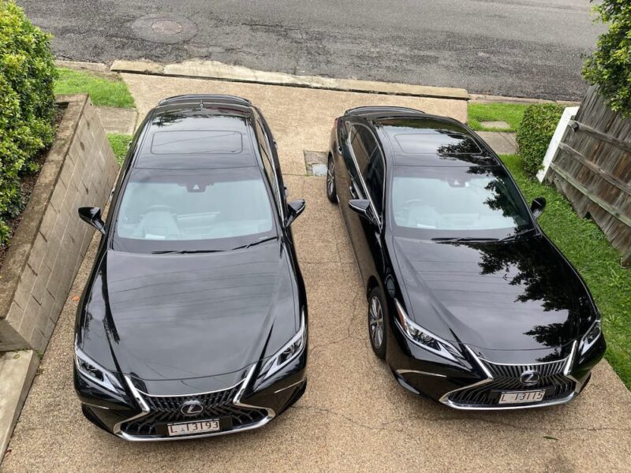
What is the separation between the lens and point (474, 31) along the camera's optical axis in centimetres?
1280

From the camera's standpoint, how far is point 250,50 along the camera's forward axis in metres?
10.4

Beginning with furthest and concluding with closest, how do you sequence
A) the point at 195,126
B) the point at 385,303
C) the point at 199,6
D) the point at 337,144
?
1. the point at 199,6
2. the point at 337,144
3. the point at 195,126
4. the point at 385,303

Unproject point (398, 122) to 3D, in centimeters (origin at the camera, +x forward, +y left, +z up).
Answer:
(559, -101, 139)

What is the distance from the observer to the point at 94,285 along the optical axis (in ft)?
12.4

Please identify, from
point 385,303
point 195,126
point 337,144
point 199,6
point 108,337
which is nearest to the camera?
point 108,337

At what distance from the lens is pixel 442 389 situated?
11.9 ft

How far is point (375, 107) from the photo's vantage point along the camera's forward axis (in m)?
6.87

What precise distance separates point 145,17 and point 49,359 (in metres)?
9.65

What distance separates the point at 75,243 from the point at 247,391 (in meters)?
2.96

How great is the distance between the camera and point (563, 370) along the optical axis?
3605mm

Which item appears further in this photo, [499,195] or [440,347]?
[499,195]

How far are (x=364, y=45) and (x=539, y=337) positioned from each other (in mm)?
9507

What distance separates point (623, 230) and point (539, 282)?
8.35ft

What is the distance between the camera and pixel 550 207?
6699 millimetres

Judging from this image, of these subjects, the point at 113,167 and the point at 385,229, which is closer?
the point at 385,229

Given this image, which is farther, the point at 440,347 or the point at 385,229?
the point at 385,229

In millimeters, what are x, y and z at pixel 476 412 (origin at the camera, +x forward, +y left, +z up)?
(3963, -1396, -1525)

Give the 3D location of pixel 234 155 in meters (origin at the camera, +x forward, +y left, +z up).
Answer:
(4.57, 0.81, 0.81)

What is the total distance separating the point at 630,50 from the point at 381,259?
375cm

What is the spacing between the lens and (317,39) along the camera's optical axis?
11422 mm

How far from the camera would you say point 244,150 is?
4656 mm

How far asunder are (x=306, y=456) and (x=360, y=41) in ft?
34.1
